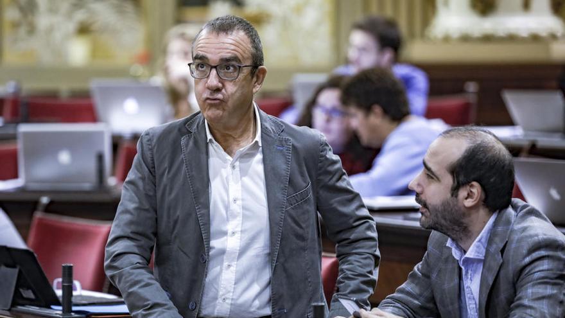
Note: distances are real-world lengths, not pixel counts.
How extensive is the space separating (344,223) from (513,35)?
37.1 feet

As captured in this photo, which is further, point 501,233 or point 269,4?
point 269,4

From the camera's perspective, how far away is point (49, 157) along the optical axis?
10492mm

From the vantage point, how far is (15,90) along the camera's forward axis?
18906mm

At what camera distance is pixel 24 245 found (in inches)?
265

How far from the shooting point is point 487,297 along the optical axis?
17.3ft

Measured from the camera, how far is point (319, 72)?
20.7 meters

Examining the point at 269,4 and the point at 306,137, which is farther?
the point at 269,4

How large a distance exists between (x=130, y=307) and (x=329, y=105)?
528 cm

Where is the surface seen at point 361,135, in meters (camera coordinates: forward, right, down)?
(10.05, 0.38, -0.11)

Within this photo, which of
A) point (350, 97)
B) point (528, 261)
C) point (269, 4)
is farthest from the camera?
point (269, 4)

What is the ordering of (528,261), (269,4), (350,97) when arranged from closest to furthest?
(528,261) < (350,97) < (269,4)

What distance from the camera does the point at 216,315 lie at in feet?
17.9

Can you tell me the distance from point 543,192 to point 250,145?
2327 millimetres

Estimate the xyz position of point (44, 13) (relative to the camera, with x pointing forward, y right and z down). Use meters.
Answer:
(21.95, -2.51, -1.53)

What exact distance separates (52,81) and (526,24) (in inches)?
264

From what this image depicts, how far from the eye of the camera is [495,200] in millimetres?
5340

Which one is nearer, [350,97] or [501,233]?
[501,233]

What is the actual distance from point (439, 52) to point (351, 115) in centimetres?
778

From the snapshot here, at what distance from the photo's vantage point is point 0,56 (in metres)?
22.0

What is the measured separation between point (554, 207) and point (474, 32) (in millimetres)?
9490

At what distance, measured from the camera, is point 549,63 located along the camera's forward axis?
1664cm

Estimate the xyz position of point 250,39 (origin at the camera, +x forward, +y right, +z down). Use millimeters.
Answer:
(5512, -84, -316)
